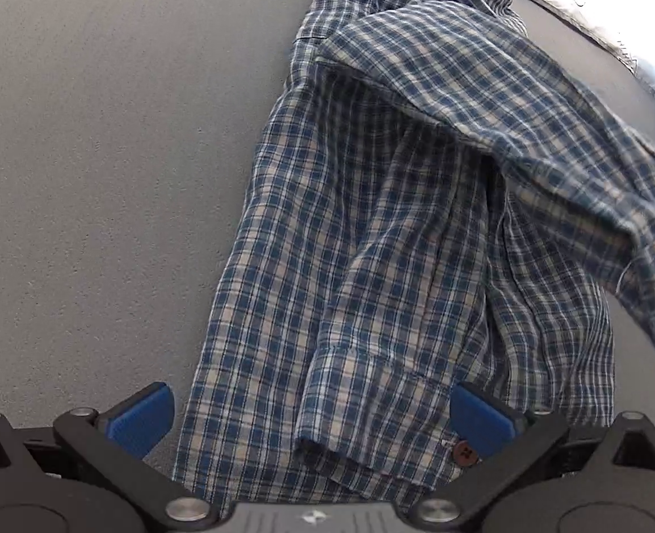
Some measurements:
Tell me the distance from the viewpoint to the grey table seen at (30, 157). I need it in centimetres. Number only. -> 18.9
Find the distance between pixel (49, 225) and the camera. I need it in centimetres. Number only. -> 18.0
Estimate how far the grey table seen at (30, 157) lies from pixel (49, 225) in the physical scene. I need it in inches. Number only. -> 1.9
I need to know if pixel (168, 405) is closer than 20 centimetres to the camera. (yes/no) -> yes
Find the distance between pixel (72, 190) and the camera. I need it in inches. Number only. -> 7.5
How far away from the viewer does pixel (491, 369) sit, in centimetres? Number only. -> 21.9
